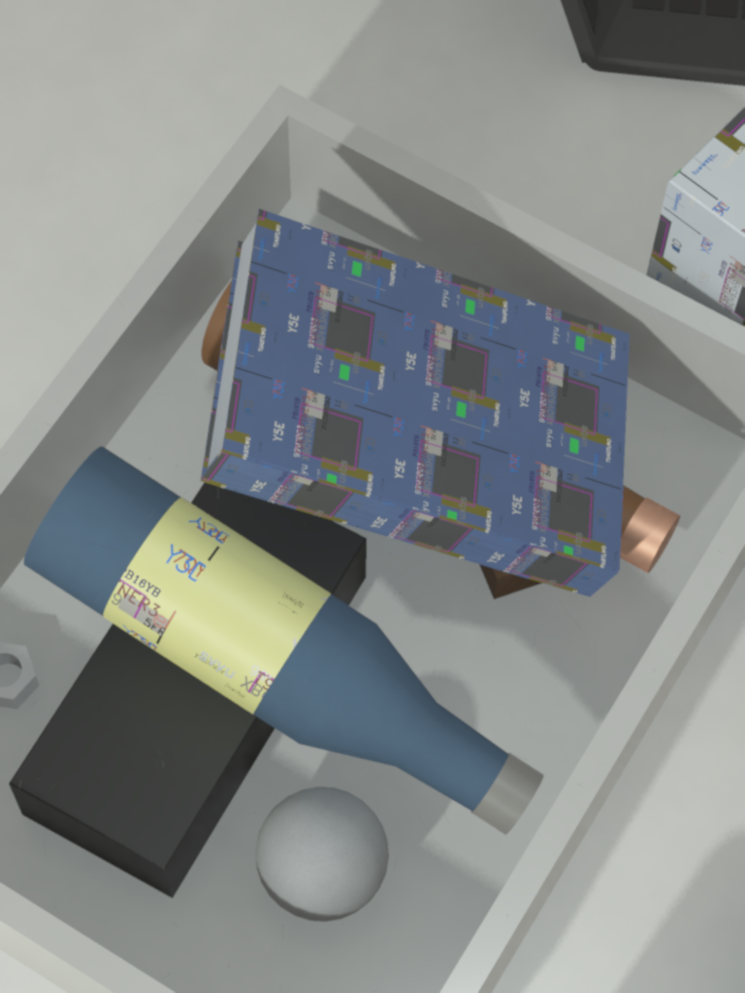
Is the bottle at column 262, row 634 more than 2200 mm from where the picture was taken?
no
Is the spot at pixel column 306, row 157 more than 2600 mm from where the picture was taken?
no
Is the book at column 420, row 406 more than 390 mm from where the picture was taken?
yes
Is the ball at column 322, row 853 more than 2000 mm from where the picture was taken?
no
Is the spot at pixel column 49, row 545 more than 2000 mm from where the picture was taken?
no
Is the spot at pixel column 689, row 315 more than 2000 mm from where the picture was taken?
no
